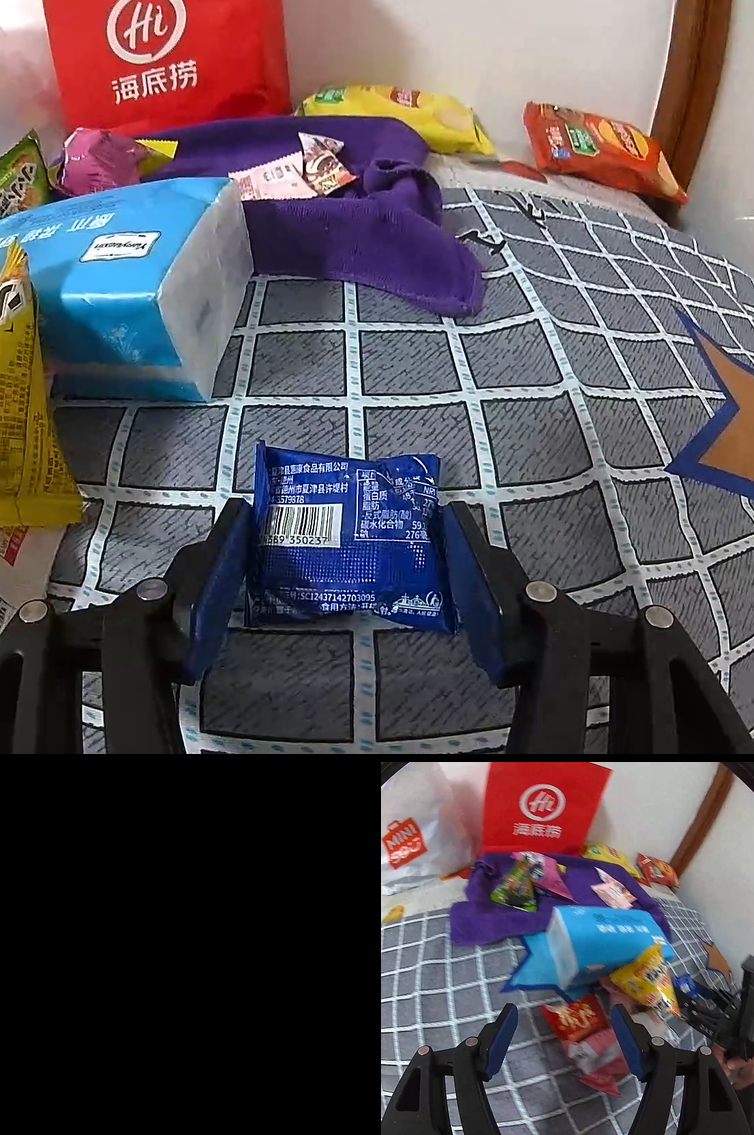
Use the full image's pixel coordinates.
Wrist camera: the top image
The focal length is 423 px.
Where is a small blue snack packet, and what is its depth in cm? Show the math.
Location: (350, 539)
Edge pixels: (254, 533), (438, 539)
Apparent size = sqrt((438 - 254)**2 + (539 - 533)**2) = 184 px
Actual size ~ 4.9 cm
Depth = focal length * actual size / apparent size = 423 * 4.9 / 184 = 11.3 cm
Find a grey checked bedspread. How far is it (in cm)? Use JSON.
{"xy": [544, 362], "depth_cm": 15.8}
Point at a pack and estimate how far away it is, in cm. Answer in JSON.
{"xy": [101, 287], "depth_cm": 10.7}
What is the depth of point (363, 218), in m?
0.173
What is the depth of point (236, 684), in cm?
8.6
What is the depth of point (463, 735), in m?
0.077
